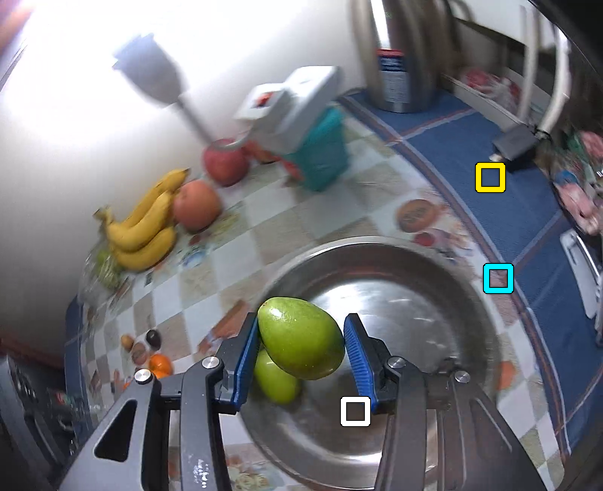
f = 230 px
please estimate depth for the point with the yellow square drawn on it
209 millimetres
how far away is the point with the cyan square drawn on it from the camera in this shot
170 millimetres
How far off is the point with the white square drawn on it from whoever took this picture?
176 millimetres
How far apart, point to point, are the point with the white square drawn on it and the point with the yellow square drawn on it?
314 millimetres
